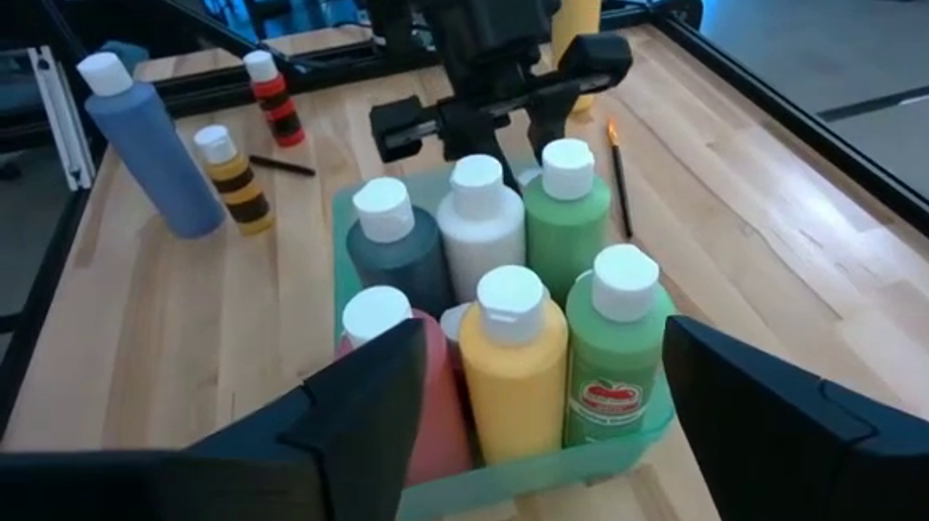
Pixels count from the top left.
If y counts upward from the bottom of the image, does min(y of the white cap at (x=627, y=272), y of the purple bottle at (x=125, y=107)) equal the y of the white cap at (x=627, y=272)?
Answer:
yes
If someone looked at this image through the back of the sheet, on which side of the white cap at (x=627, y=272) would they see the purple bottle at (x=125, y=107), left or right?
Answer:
right
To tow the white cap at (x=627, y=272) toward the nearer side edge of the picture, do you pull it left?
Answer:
no
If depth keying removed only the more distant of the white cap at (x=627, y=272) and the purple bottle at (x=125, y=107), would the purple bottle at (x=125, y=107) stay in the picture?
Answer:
no
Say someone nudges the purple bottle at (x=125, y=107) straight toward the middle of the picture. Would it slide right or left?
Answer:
right
